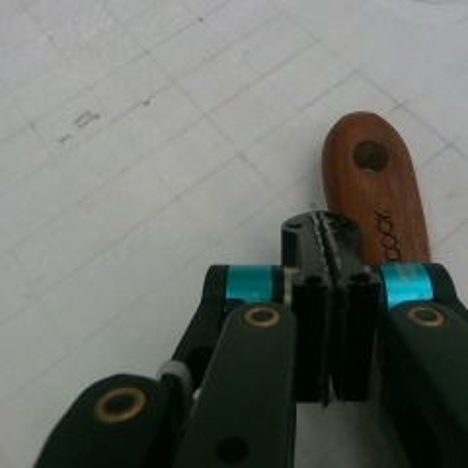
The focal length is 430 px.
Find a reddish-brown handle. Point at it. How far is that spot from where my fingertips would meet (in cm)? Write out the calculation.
Where the fingertips would meet: at (306, 258), depth ~ 11.2 cm
Reddish-brown handle: at (371, 190), depth ~ 10.4 cm
Ahead = object depth - fingertip depth = 10.4 - 11.2 = -0.8 cm
Right of the fingertips ~ 1.5 cm
Down from the fingertips ~ -1.7 cm
Distance = sqrt(ahead**2 + right**2 + down**2) = sqrt((-0.8)**2 + 1.5**2 + (-1.7)**2) = 2.4 cm
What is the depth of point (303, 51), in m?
0.143
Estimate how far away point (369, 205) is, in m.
0.102
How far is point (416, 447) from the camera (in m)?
0.065
